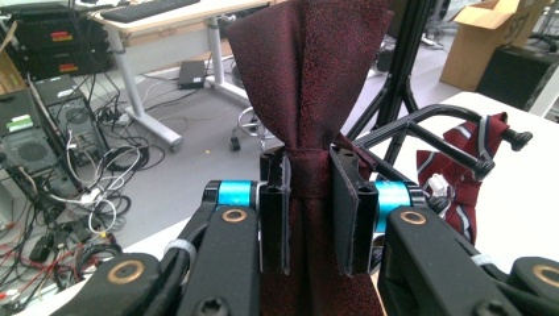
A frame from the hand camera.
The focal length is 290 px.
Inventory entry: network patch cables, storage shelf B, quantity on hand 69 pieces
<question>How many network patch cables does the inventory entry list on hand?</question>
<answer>69 pieces</answer>
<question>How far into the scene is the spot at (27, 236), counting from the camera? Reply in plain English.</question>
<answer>Approximately 1.10 m.</answer>
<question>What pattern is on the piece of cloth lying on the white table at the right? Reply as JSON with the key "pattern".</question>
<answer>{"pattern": "stripes"}</answer>
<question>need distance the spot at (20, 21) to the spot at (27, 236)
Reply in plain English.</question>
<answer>Straight line: 1.59 m.</answer>
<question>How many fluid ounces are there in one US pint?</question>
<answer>16 fluid ounces</answer>
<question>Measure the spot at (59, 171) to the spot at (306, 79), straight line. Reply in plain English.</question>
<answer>I get 1.39 m.</answer>
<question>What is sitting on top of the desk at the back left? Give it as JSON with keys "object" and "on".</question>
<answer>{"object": "keyboard", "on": "desk"}</answer>
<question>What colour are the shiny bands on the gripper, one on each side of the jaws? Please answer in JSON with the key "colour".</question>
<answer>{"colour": "blue"}</answer>
